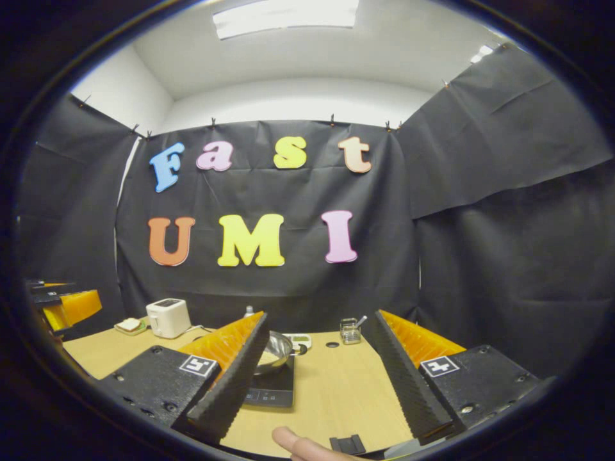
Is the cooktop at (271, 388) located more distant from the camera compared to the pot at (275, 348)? no
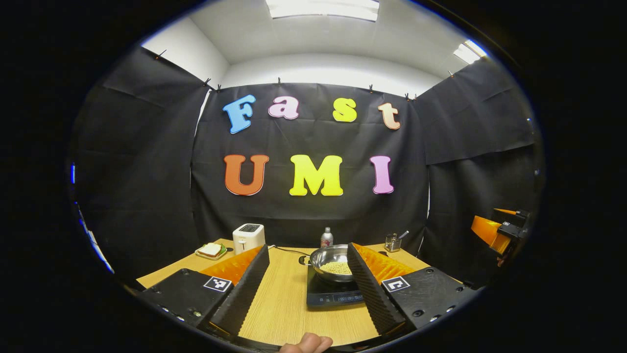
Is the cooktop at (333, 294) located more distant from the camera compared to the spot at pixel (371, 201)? no
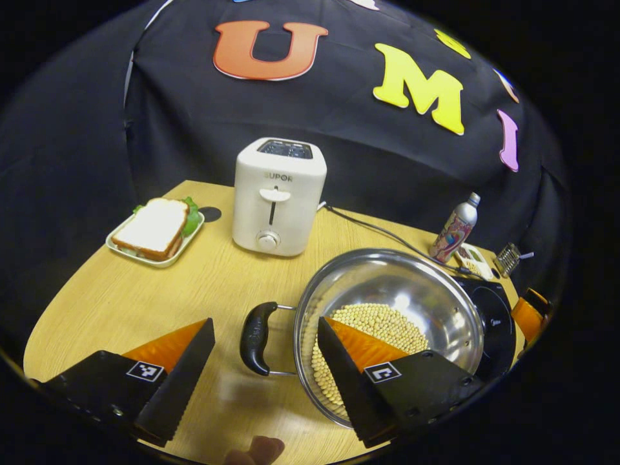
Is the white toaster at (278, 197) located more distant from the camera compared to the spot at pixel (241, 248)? no
